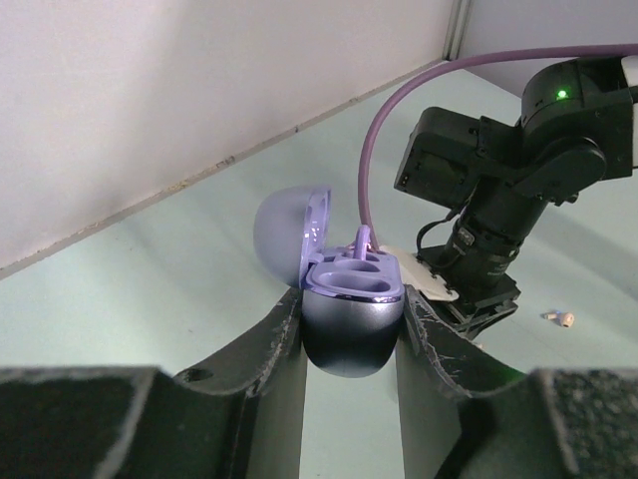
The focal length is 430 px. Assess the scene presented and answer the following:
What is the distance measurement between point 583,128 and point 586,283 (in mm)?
351

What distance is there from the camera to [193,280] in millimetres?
542

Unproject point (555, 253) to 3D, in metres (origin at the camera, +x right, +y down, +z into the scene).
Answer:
(0.321, 0.020, 0.552)

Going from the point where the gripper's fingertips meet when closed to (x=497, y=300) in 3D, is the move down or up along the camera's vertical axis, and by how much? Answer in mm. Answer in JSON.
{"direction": "down", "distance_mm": 36}

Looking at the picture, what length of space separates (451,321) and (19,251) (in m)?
0.535

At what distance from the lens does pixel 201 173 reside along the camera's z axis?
67.9 cm

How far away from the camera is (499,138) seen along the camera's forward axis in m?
0.303

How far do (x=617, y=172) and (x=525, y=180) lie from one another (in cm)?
5.7

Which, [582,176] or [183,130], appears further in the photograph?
[183,130]

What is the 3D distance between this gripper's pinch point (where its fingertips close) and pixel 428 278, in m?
0.225

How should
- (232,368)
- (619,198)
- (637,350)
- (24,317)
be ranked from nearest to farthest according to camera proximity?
(232,368), (637,350), (24,317), (619,198)

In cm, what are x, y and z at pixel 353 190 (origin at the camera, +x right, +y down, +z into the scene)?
(5.3, -7.4, 63.9)

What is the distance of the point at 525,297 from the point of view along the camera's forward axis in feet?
1.678

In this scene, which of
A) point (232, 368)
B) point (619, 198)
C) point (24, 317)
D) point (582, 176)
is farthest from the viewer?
point (619, 198)

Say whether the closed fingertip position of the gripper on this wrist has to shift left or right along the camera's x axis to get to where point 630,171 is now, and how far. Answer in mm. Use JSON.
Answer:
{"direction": "right", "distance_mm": 187}

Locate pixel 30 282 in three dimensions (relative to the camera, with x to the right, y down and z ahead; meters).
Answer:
(-0.344, 0.052, 0.547)

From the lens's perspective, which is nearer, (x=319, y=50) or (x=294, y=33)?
(x=294, y=33)

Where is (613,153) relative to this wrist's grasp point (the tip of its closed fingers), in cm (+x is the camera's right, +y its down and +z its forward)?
(17.2, -7.4, 10.3)

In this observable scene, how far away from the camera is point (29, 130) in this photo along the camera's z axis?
500 mm

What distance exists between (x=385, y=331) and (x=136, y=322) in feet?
1.544

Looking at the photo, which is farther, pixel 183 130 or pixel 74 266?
pixel 183 130

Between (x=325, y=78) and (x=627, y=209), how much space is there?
526 mm

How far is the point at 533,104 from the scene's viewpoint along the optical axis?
0.905 ft

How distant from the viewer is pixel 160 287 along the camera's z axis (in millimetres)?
537

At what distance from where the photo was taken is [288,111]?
0.725m

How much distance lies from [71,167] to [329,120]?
1.303ft

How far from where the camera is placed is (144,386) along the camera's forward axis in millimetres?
35
